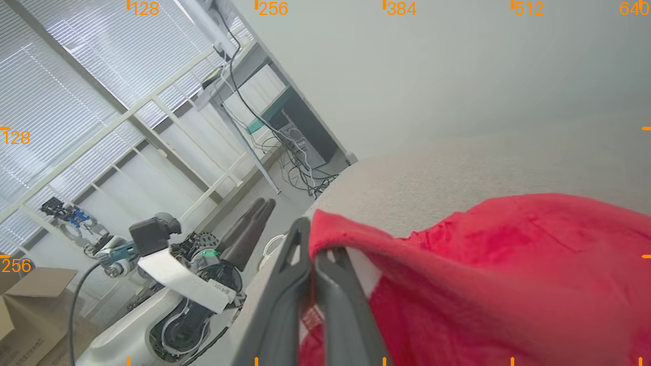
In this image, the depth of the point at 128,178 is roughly 2.17 meters.
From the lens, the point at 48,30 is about 1.84 meters away.
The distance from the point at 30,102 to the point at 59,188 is 0.58 meters.
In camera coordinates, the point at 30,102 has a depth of 1.80 meters.
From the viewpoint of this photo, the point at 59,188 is 1.94 meters away.
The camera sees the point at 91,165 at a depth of 2.04 meters.
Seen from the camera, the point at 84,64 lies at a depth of 1.97 meters.
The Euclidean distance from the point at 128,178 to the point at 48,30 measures 1.07 meters.
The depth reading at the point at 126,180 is 2.16 meters.
